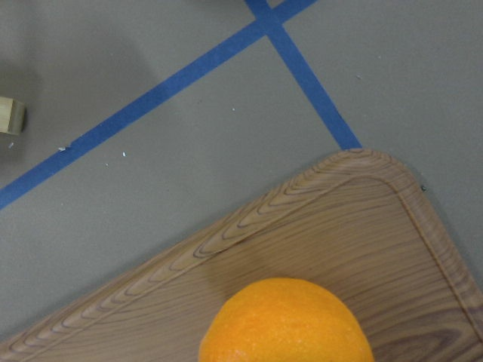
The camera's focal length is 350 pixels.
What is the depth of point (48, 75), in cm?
19.9
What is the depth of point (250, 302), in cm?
14.6
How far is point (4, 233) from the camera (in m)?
0.20
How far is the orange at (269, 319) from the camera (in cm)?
14.8
